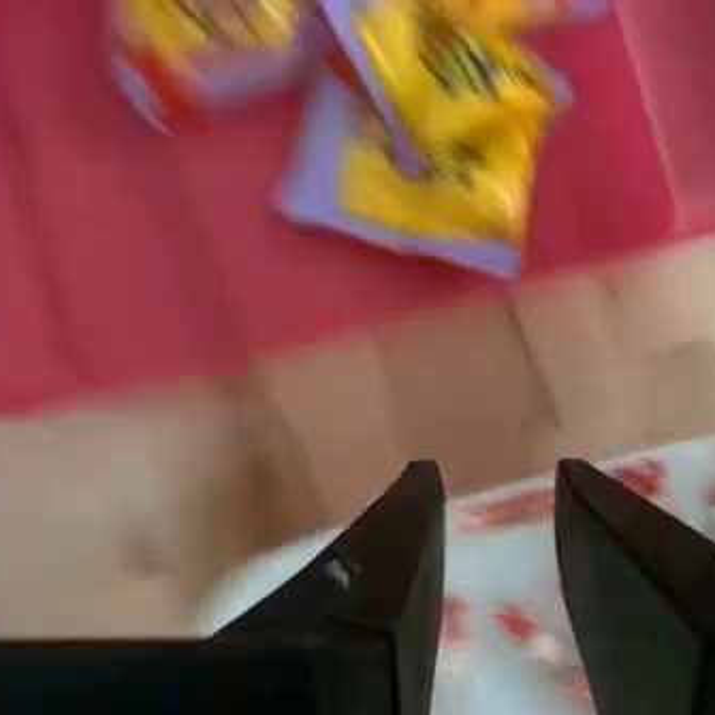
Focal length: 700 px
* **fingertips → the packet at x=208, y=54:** 18 centimetres.
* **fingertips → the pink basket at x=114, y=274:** 18 centimetres.
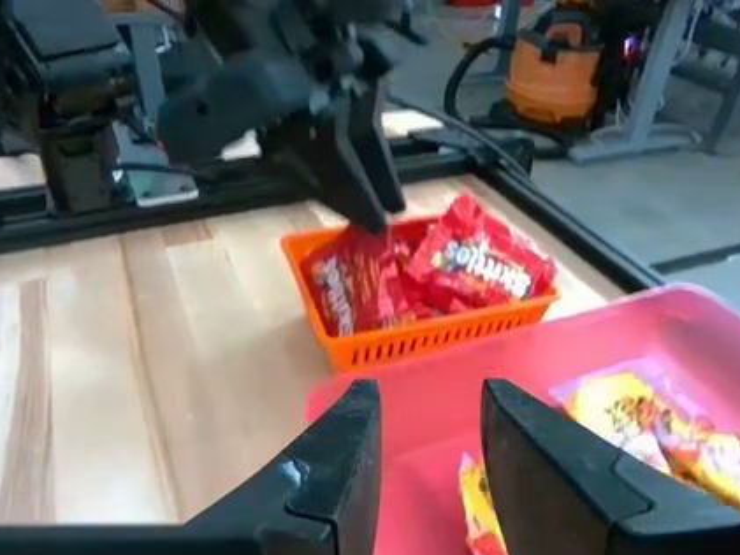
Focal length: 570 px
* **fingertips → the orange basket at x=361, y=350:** 21 centimetres.
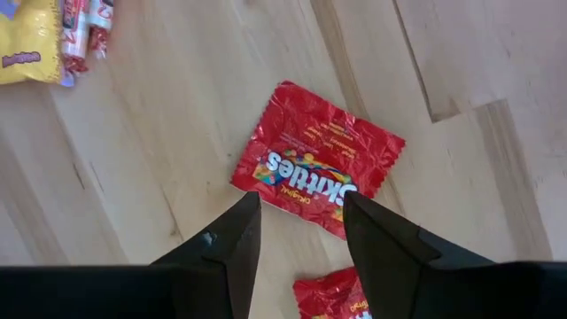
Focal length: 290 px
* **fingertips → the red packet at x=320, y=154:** 7 centimetres.
